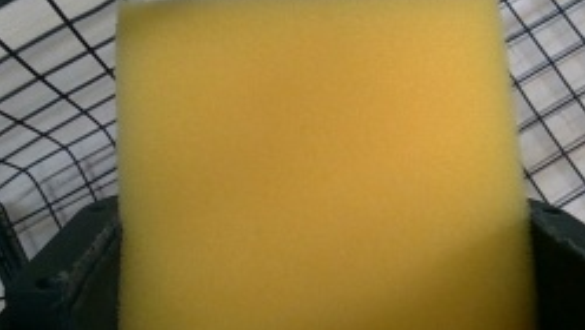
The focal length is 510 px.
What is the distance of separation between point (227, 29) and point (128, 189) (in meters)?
0.031

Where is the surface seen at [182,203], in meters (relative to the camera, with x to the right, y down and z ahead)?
(-0.017, 0.006, 0.081)

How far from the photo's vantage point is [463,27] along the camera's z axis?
0.285ft

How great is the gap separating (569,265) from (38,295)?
2.87 inches

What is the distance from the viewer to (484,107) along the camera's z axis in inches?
3.35

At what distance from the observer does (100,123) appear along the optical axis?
151 millimetres

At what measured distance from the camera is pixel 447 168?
8.3 centimetres

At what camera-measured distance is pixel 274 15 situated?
0.085m

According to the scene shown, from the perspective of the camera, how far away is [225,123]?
83 mm

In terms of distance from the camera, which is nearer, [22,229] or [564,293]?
[564,293]

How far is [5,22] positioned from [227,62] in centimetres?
12.6

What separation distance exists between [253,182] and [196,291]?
19 mm

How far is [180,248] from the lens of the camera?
7.9 cm

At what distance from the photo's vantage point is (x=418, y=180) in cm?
8.2

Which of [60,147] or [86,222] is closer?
[86,222]

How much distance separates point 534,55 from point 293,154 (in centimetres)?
11.9

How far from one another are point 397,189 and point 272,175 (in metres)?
0.020

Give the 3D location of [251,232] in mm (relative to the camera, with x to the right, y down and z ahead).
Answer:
(-7, 11, 80)

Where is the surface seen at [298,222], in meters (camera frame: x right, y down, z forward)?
(0.001, 0.009, 0.080)

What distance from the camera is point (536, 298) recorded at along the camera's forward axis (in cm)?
8.1

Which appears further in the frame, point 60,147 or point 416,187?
point 60,147
